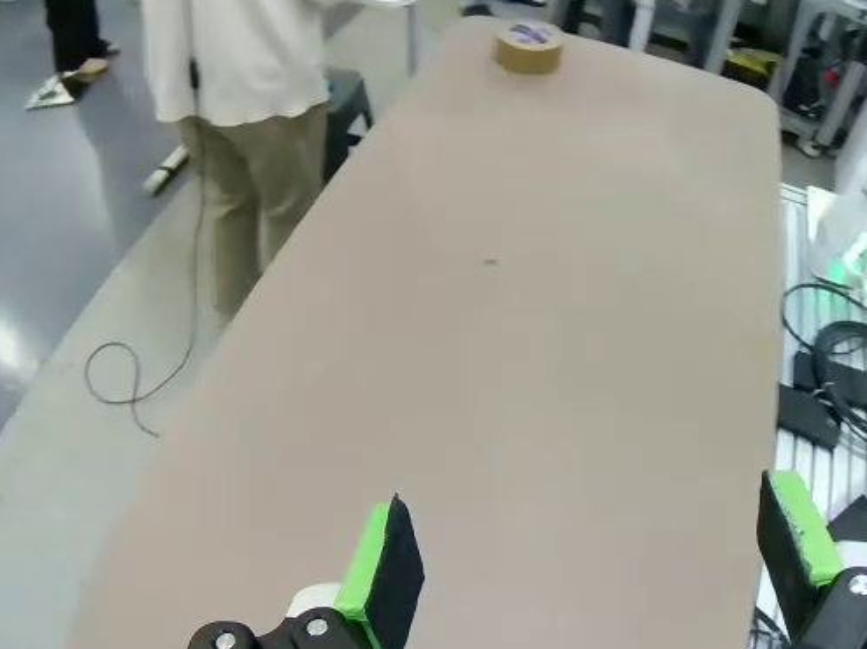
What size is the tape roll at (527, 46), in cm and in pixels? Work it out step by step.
Real size ≈ 10.8 cm
Opposite edges: (495, 47), (562, 47)
Apparent size = 562 − 495 = 67 px
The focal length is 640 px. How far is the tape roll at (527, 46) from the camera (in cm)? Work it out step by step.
Depth = focal length × real size ÷ apparent size = 640 × 10.8 ÷ 67 = 103.2 cm
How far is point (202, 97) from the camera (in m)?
0.992
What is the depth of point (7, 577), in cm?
113.6
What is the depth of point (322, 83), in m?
1.097
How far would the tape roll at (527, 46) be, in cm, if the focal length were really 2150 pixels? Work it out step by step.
Depth = focal length × real size ÷ apparent size = 2150 × 10.8 ÷ 67 = 346.6 cm
